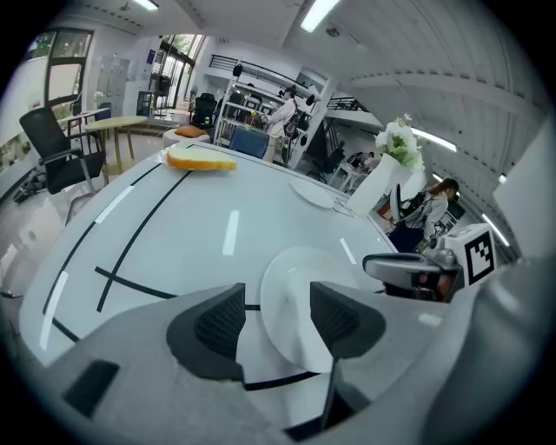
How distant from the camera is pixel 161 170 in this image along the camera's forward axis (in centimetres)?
21.0

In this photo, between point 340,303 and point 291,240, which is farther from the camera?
point 291,240

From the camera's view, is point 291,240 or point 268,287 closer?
point 268,287

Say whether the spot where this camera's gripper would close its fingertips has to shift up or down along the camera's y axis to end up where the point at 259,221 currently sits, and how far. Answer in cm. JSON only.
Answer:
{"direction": "up", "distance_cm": 4.8}

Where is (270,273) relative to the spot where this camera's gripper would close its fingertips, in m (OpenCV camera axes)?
(-0.017, 0.012, 0.038)

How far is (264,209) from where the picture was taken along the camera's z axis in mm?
252

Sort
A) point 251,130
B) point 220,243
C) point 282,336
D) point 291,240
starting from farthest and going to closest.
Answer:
point 251,130
point 291,240
point 220,243
point 282,336

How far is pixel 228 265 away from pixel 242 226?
2.73 inches

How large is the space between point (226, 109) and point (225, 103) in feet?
1.616

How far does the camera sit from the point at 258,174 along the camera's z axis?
14.31 inches

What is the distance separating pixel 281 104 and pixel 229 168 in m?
3.131

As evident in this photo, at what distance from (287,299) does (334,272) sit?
0.098 metres

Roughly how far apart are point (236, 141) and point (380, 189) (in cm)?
216.7

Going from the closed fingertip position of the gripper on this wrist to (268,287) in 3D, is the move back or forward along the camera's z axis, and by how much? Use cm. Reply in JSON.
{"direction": "forward", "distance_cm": 2.5}

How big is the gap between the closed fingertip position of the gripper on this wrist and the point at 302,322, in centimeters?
6.1

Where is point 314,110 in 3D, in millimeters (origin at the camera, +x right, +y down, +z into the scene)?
(898, -2674, 2656)

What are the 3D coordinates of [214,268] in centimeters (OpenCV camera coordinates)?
(-7.1, 5.6, 13.3)

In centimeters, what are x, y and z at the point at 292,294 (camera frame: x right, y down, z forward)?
(1.7, 8.8, 13.9)

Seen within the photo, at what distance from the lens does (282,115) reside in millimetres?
1613

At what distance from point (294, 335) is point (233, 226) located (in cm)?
15.9

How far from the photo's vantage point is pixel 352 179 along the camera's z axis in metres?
2.913

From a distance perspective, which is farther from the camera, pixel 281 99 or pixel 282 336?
pixel 281 99

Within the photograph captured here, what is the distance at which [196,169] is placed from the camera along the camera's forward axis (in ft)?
0.721

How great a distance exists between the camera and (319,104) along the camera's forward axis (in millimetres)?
2537

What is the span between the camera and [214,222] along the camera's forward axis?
0.592ft

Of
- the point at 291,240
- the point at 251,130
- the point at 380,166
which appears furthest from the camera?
the point at 251,130

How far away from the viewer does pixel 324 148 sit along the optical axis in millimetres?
5398
